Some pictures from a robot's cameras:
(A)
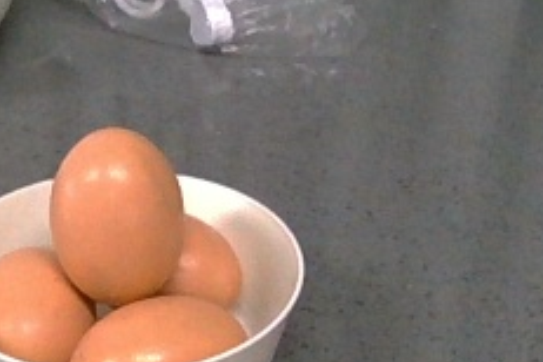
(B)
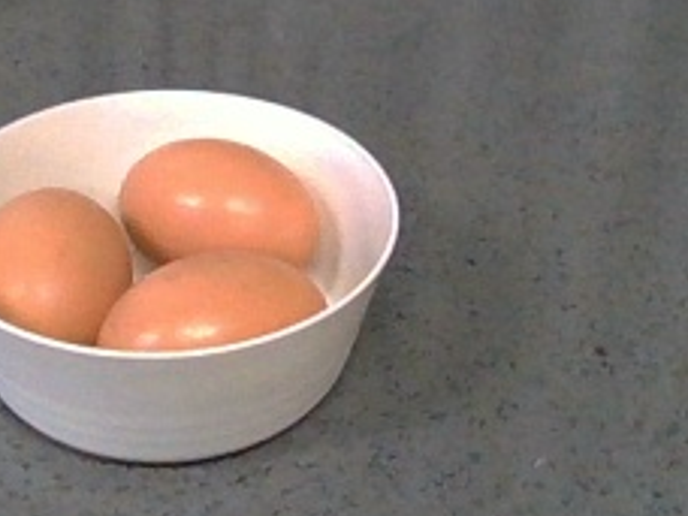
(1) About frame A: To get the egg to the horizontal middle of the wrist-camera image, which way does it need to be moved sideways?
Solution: right
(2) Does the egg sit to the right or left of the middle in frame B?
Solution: left
